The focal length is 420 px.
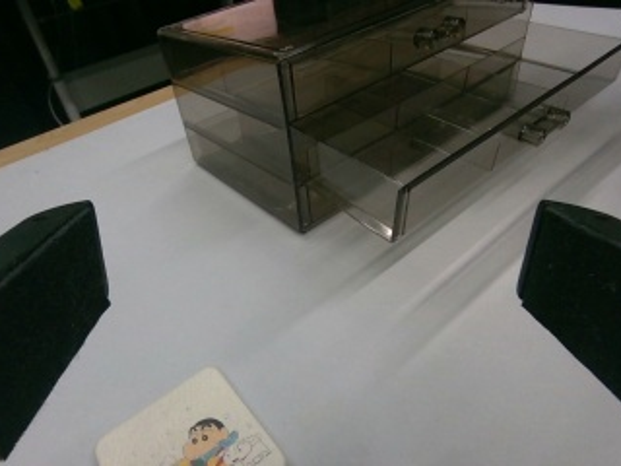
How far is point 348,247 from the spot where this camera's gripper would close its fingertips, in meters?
0.138

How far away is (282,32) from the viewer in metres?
0.223

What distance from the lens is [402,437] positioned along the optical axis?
0.536 ft

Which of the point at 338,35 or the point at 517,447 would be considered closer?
the point at 517,447

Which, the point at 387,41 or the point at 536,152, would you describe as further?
the point at 536,152

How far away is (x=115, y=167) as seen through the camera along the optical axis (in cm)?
35.0

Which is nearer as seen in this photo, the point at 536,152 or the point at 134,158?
the point at 536,152

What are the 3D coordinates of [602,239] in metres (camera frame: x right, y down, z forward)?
(0.049, 0.001, 0.074)

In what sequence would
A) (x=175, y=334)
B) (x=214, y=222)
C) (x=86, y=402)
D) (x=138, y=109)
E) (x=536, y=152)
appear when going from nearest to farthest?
1. (x=86, y=402)
2. (x=175, y=334)
3. (x=214, y=222)
4. (x=536, y=152)
5. (x=138, y=109)

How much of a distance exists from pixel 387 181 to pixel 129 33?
1738 millimetres

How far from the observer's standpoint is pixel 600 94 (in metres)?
0.370

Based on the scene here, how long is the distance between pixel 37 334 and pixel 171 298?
17.0cm

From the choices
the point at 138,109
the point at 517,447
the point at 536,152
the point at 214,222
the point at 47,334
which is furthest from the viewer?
the point at 138,109

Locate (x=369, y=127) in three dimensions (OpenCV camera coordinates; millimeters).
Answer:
(35, -64, 256)

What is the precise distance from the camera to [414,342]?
19.6 cm

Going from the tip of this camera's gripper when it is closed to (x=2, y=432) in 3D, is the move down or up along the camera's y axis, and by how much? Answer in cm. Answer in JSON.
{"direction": "down", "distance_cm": 2.6}

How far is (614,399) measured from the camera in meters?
0.170

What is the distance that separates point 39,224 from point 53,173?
33.6 centimetres

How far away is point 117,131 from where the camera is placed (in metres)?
0.407

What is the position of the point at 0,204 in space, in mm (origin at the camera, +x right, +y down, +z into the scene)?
(-251, -23, 323)

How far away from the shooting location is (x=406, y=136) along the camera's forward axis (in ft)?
0.934

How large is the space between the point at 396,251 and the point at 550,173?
128mm

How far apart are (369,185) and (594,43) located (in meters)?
0.217

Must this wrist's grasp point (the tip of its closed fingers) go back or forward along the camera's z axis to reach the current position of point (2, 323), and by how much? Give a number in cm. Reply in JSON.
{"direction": "back", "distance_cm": 5.5}

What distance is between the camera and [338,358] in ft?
0.631

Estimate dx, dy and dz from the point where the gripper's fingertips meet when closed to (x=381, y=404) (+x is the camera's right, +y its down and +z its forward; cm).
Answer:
(2.7, 6.8, 6.2)

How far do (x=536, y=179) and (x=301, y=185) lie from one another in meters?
0.159
